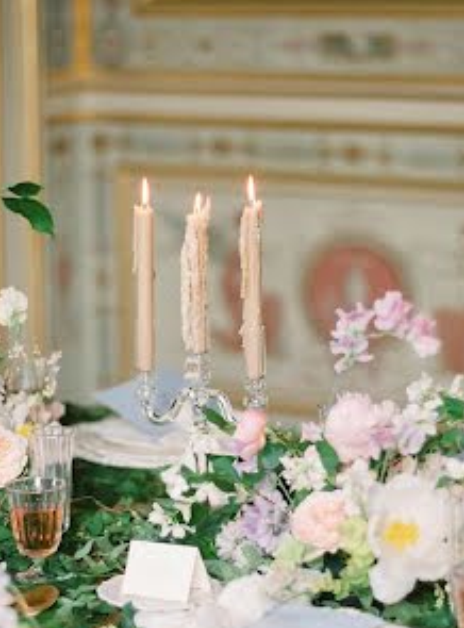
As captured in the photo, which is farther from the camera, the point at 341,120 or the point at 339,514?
the point at 341,120

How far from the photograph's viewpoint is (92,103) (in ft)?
16.7

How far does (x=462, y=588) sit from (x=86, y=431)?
1.09 metres

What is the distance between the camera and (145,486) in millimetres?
2451

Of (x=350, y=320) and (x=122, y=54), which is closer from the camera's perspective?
(x=350, y=320)

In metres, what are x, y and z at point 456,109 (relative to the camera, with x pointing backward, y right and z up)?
(-4.58, 0.56, 0.51)

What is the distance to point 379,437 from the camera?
6.49ft

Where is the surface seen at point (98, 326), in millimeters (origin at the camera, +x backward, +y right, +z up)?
(-5198, -379, -36)

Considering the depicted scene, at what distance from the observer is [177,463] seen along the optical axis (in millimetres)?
2309

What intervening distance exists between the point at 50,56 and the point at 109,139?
0.30 metres

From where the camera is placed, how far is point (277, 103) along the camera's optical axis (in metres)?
4.83

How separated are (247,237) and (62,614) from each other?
0.51 meters

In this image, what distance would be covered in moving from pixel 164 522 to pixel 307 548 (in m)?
0.23

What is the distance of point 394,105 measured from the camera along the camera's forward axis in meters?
4.66

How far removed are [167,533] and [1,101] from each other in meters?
2.78

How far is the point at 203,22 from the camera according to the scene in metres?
4.92

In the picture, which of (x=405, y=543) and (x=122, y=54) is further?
(x=122, y=54)

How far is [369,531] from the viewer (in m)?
1.90

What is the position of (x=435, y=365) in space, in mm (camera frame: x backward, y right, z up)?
(-4715, 525, -132)

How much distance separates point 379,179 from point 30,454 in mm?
2626

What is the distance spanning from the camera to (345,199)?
478 cm
